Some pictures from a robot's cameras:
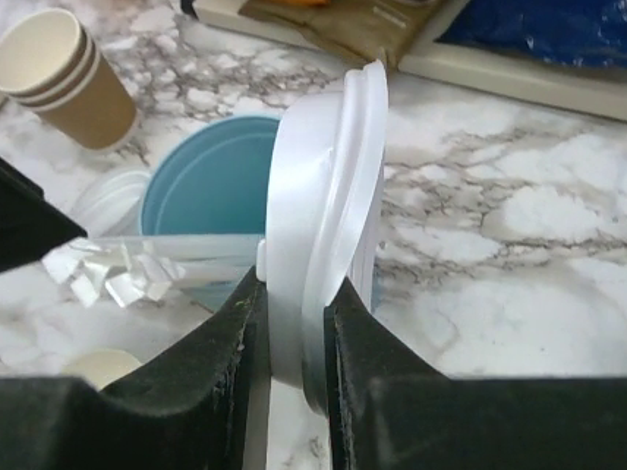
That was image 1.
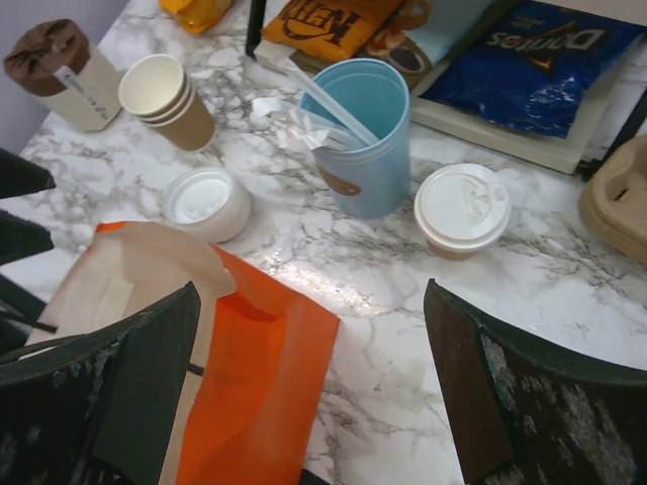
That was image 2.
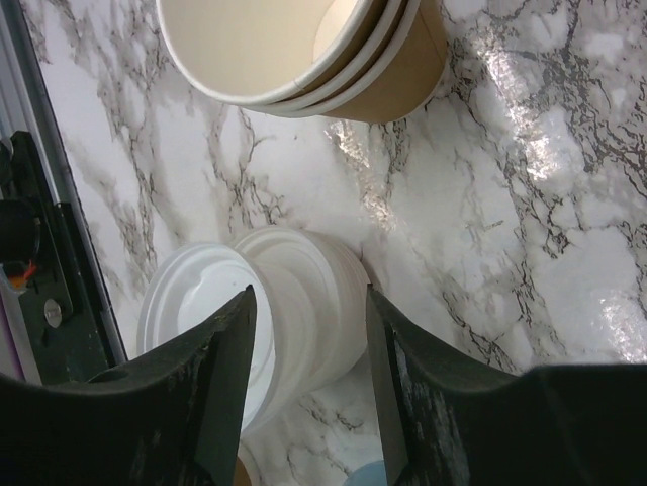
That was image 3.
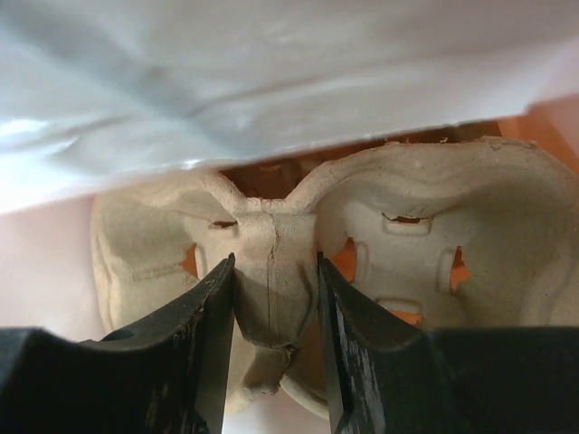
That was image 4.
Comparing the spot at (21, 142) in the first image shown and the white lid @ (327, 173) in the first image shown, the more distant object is the spot at (21, 142) in the first image shown.
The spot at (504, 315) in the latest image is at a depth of 14.1 cm.
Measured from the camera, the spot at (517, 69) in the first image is 43.6 cm away.
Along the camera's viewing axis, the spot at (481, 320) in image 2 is 10.5 cm out.
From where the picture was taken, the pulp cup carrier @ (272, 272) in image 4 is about 12.1 cm away.
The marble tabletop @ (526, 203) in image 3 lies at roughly 19.3 cm from the camera.
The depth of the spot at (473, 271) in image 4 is 15.0 cm.
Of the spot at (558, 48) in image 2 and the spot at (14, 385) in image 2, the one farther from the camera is the spot at (558, 48) in image 2.
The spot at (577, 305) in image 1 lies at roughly 38.2 cm from the camera.
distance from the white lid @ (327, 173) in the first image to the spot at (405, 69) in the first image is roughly 39.4 cm
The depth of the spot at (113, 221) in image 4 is 15.3 cm.
